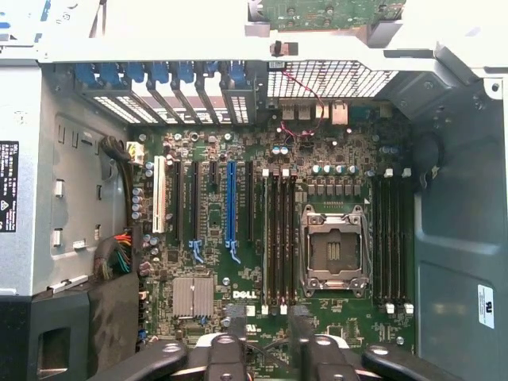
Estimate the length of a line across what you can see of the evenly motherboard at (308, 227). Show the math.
True span: about 30.6 cm
Edge pixels: (144, 231), (412, 226)
Span in the image = sqrt((412 - 144)^2 + (231 - 226)^2) = 268 px
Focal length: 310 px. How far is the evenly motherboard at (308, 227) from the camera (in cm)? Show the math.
Depth = focal length * true span / span in the image = 310 * 30.6 / 268 = 35.4 cm
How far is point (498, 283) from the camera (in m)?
0.226
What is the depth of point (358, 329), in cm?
34.8
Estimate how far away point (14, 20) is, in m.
0.365
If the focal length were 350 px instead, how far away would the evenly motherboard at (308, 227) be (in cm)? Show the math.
Depth = focal length * true span / span in the image = 350 * 30.6 / 268 = 40.0 cm
